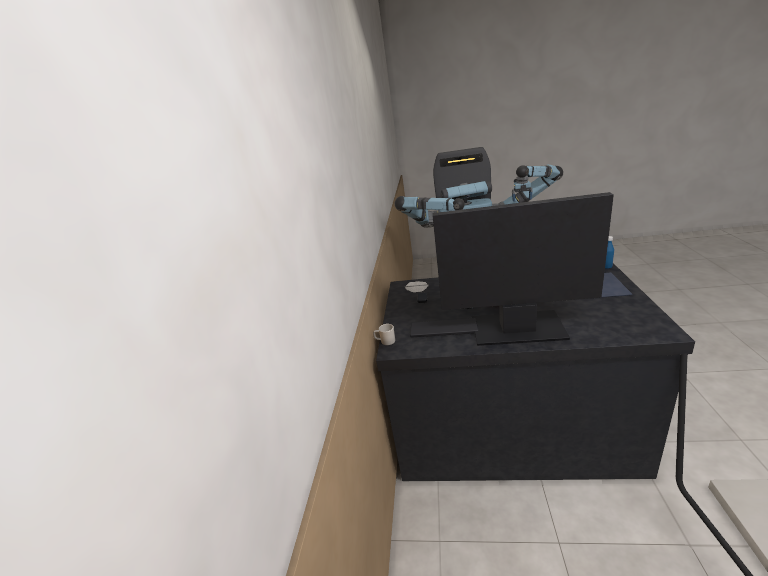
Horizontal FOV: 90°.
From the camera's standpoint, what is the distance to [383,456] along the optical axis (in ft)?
6.81

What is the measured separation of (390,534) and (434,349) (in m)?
1.05

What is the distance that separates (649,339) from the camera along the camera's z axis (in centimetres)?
178.0

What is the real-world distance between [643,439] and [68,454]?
243.3cm

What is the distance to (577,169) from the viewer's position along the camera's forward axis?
4662 millimetres

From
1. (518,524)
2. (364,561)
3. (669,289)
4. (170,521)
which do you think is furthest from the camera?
(669,289)

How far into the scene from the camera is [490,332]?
1.99 metres

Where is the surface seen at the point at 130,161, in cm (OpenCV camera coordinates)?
(-36.2, -18.1, 54.9)

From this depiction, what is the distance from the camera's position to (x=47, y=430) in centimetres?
40.6

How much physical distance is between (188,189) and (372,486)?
1.56 metres

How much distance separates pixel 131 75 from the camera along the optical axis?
0.56 meters

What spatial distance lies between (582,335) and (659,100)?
153.62 inches

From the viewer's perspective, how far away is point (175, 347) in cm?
60.6

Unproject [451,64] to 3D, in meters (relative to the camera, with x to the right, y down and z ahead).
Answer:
(0.752, -2.489, 4.282)

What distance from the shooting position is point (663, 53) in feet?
13.29

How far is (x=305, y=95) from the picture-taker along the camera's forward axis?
1.36m

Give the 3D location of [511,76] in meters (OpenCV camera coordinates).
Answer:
(1.419, -2.354, 4.280)

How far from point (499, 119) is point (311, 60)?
3601 millimetres

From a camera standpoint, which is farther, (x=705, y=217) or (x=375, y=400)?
(x=705, y=217)

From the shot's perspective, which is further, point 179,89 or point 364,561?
point 364,561

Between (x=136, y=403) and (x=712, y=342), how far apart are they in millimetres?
3893

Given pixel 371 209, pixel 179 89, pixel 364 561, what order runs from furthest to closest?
pixel 371 209
pixel 364 561
pixel 179 89

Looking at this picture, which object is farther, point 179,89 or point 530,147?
point 530,147
